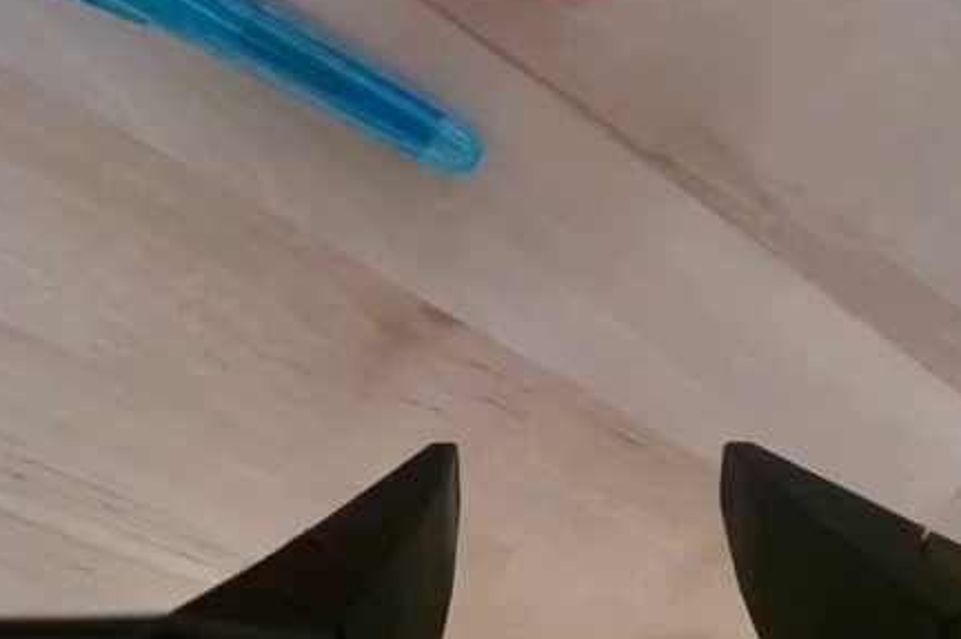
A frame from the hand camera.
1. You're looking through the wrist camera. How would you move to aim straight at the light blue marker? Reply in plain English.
Adjust 5.3 cm left and 6.5 cm up.
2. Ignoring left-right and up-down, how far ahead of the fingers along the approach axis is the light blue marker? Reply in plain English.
Around 2.4 cm forward.
